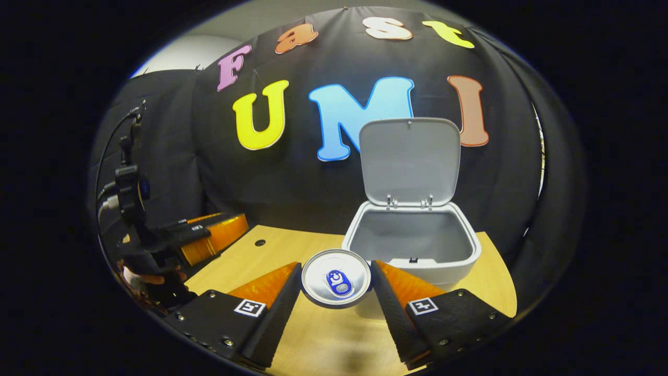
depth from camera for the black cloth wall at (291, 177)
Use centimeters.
Approximately 61.3cm.
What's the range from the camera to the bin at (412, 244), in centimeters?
Approximately 37.0cm.
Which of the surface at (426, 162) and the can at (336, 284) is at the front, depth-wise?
The can at (336, 284).
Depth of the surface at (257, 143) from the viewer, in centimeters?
Approximately 57.8cm.
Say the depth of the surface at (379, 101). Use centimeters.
Approximately 42.0cm.
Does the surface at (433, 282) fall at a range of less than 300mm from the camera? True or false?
True.
